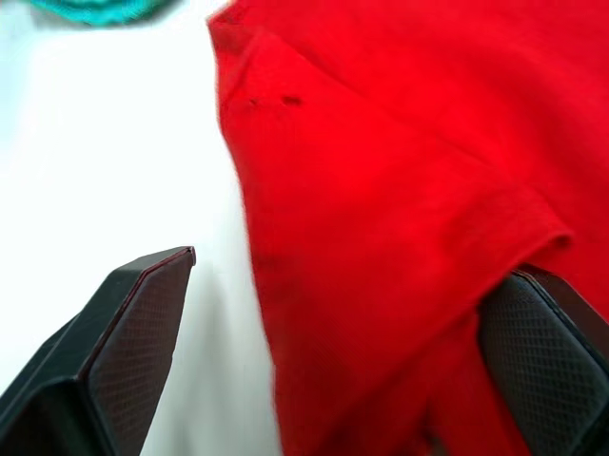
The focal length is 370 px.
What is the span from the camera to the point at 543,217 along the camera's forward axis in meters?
0.084

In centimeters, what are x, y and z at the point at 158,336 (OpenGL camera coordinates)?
(-3.0, -2.3, -7.6)

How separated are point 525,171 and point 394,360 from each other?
0.201 ft

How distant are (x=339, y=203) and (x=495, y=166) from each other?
0.140ft

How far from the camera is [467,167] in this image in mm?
100

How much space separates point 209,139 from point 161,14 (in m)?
0.112

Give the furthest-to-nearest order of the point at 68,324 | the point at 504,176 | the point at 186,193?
the point at 186,193 > the point at 504,176 > the point at 68,324

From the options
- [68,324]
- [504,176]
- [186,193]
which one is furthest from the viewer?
[186,193]

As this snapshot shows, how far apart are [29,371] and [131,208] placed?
0.352ft

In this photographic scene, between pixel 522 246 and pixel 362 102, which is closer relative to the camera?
pixel 522 246

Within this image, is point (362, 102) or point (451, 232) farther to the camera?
point (362, 102)

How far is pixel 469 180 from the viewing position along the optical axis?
0.317ft

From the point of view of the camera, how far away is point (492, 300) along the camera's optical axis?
8.0 centimetres

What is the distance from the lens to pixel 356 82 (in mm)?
132

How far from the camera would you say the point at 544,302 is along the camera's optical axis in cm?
6.7

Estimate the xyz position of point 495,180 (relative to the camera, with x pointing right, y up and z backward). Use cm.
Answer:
(4.9, 1.2, -9.5)

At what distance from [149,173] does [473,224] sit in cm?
13.2

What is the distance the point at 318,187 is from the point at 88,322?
6.8 cm

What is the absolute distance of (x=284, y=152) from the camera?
0.401 ft

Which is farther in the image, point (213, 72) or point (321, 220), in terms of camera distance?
point (213, 72)

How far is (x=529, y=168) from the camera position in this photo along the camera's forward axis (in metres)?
0.098

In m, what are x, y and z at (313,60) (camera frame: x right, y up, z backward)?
(0.003, 0.064, -0.144)

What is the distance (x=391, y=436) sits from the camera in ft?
0.254
